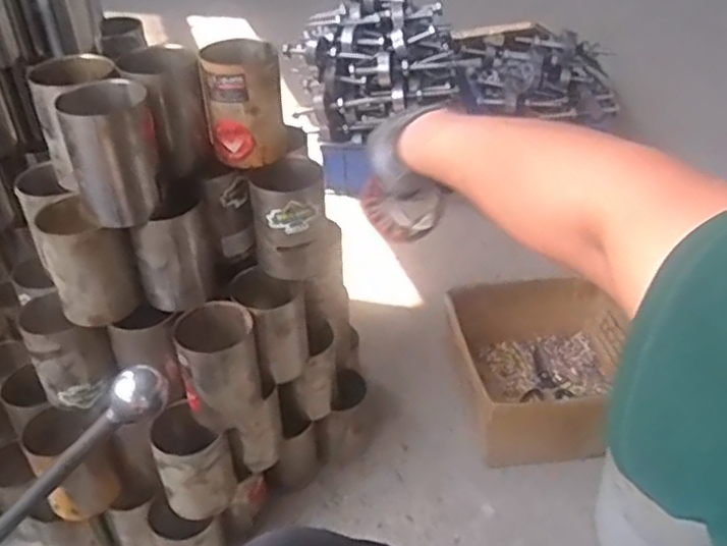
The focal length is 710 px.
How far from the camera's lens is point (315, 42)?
5.174ft

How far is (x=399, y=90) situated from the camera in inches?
62.64

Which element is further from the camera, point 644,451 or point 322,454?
point 322,454

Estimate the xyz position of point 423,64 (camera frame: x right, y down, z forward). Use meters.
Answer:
(0.138, -0.483, 1.648)

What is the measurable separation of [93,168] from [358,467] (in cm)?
62.8

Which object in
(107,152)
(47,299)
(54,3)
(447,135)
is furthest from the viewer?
(54,3)

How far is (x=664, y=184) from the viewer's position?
41.4 cm

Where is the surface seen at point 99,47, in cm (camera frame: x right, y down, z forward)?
(-47.5, -40.5, 127.7)

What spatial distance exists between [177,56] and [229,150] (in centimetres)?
12.2

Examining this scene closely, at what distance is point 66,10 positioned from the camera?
1.216 meters

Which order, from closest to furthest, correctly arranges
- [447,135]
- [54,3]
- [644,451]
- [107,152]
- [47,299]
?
1. [644,451]
2. [447,135]
3. [107,152]
4. [47,299]
5. [54,3]

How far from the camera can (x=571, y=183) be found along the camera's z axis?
17.82 inches

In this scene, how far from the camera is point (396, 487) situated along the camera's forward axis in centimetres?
110.7

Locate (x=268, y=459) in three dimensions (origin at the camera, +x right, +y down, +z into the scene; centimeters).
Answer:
(-13.0, 25.4, 96.8)

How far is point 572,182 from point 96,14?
1.089 meters

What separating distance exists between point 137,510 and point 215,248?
0.375 metres

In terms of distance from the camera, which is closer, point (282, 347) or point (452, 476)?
point (282, 347)

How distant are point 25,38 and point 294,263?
2.316ft

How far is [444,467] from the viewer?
114.0 centimetres

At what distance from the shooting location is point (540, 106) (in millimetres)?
1749

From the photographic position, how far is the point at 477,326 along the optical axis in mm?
1329

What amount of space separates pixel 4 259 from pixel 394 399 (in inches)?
32.81

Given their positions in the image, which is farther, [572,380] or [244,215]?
[572,380]
